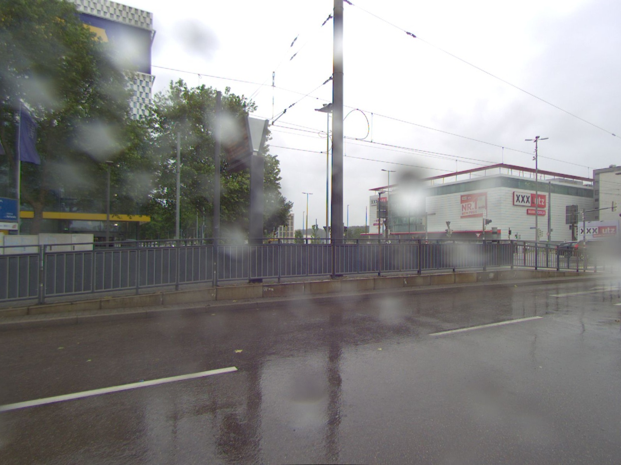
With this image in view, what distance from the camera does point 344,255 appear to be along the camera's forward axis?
9456 millimetres

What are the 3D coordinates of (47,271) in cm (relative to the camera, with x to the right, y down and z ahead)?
(-438, 63, 657)

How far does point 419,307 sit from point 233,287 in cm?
533

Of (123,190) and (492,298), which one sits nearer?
(492,298)

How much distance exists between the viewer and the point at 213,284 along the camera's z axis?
7748mm

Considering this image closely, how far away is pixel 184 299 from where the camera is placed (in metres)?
7.48

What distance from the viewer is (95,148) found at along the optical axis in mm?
31347

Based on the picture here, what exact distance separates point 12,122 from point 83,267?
3666 cm

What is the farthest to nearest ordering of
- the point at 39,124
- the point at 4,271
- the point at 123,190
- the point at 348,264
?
the point at 39,124
the point at 123,190
the point at 348,264
the point at 4,271

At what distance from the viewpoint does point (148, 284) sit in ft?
24.0

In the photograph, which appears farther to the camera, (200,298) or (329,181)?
(329,181)

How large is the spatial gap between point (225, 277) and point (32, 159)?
29.1 metres

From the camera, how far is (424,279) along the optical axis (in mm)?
10550

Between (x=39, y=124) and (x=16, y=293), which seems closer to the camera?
(x=16, y=293)

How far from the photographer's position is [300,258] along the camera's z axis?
29.0 feet

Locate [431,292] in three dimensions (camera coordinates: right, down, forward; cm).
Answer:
(313, 150, 978)

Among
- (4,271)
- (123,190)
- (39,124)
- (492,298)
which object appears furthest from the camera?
(39,124)

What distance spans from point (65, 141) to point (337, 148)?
1119 inches

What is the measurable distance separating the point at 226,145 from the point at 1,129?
3032 cm

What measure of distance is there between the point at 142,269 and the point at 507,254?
36.8 feet

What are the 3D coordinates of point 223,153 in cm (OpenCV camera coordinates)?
(-216, -191, 970)

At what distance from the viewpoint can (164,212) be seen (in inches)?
1465

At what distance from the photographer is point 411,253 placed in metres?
10.4
